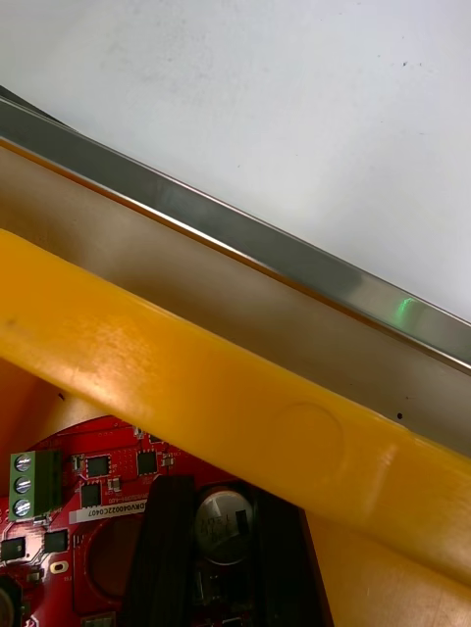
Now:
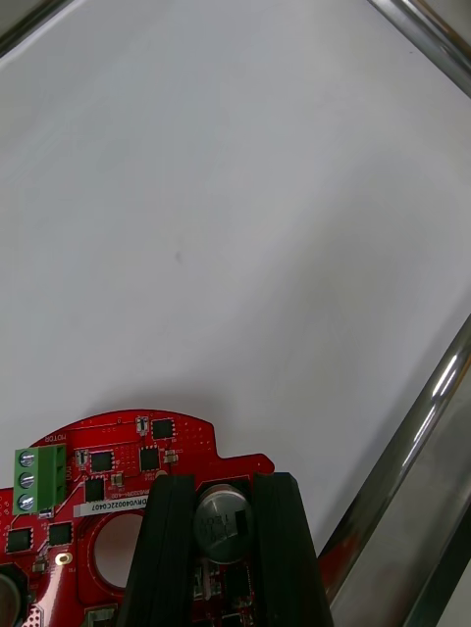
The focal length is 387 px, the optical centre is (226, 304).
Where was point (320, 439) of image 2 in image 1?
out of view
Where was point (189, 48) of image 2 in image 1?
out of view
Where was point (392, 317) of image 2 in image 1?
out of view
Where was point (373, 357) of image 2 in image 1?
out of view
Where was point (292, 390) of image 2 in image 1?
out of view
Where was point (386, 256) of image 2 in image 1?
out of view
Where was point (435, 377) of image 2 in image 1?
out of view
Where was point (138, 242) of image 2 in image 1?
out of view
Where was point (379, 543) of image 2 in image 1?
out of view
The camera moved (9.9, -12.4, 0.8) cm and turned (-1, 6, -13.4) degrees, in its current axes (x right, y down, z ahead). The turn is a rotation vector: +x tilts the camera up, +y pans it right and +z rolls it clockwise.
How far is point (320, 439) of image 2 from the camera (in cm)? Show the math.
Same point in image 1: out of view, so can't triangulate
Depth ≈ 15.0 cm
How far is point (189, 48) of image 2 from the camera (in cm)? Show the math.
Same point in image 1: out of view, so can't triangulate
Depth ≈ 16.0 cm
